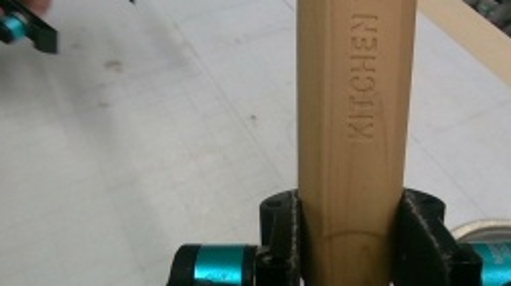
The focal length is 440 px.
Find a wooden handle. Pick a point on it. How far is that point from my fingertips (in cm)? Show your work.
Where the fingertips would meet: at (336, 236), depth ≈ 11.2 cm
Wooden handle: at (355, 120), depth ≈ 9.0 cm
Forward = object depth − fingertip depth = 9.0 − 11.2 = -2.2 cm
Right of the fingertips ≈ 0.2 cm
Down from the fingertips ≈ -2.5 cm
Straight-line distance = √(forward² + right² + down²) = √((-2.2)² + 0.2² + (-2.5)²) = 3.3 cm
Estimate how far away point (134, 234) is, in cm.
32.7
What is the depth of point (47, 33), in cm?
30.2
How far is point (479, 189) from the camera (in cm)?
36.1
